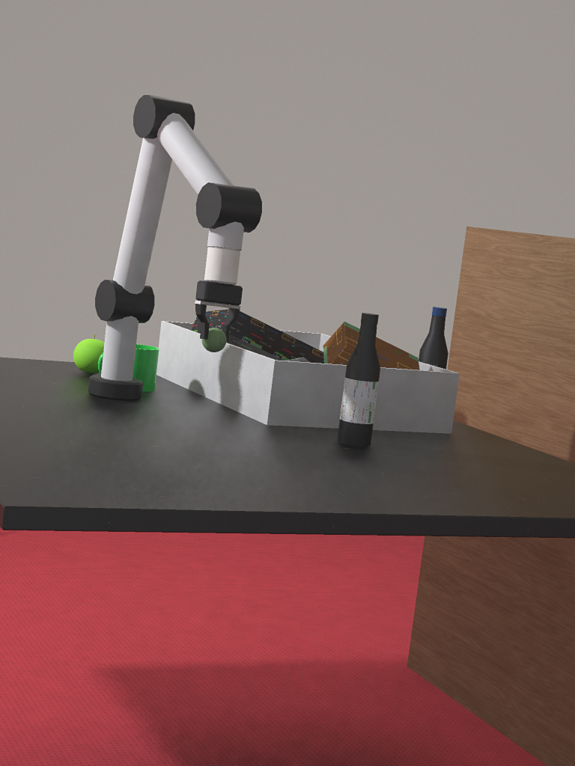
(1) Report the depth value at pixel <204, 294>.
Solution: Depth: 7.8 ft.
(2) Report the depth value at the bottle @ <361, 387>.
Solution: Depth: 8.0 ft.
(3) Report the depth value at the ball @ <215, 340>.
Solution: Depth: 7.8 ft.
